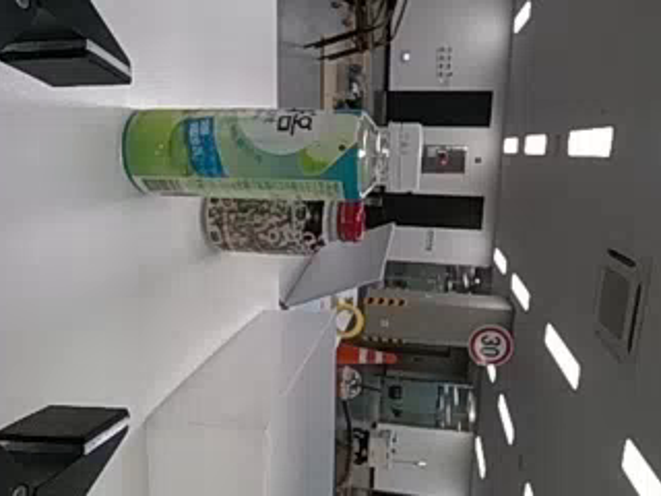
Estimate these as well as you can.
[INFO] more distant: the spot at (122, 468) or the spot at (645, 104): spot at (645, 104)
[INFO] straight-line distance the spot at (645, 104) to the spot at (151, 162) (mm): 3386
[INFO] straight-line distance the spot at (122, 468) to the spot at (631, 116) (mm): 3561
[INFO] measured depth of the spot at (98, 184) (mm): 248
